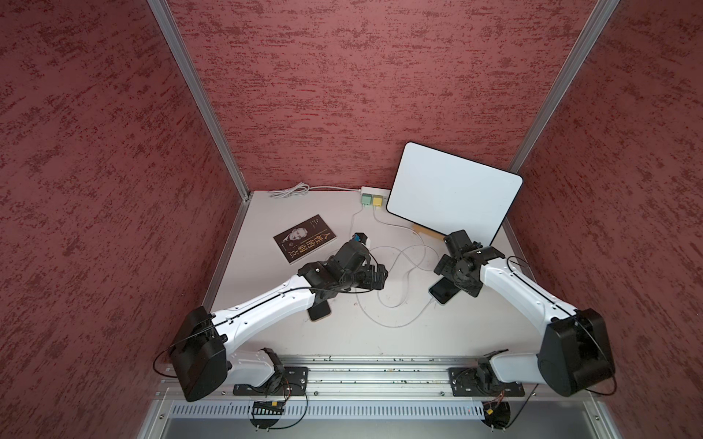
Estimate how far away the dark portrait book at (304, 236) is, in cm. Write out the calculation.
Real span: about 20.3 cm
Edge pixels: (281, 249), (326, 224)
Apparent span = sqrt((326 - 281)^2 + (249 - 224)^2) = 51 px
Focal length: about 270 px
Distance = focal length * real span / apparent span = 270 * 20.3 / 51 = 107.5 cm
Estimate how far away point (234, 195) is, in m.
1.189
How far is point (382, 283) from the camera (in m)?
0.697
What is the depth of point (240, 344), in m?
0.443
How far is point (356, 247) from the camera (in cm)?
60.6
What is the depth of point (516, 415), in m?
0.702
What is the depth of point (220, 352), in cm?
39.4
